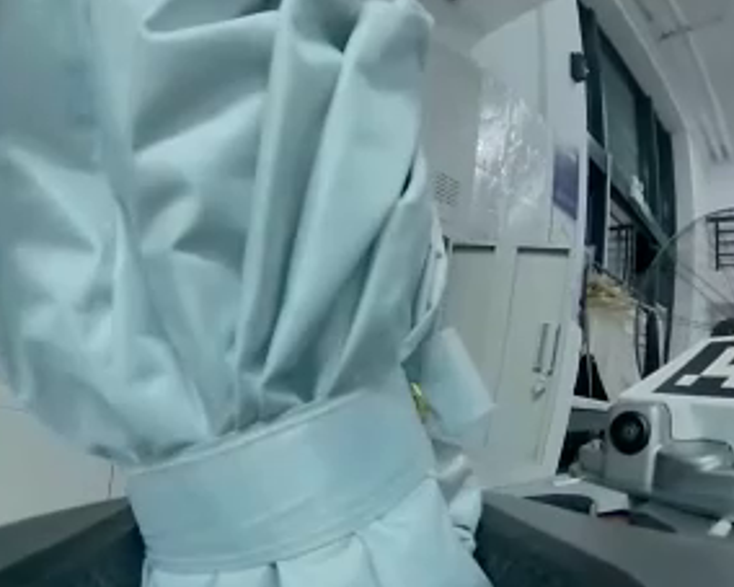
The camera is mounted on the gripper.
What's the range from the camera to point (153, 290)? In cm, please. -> 5.7 cm
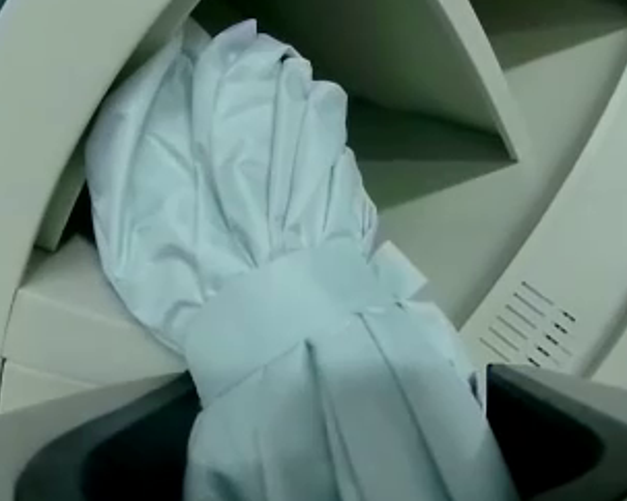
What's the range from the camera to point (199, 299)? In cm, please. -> 8.4 cm
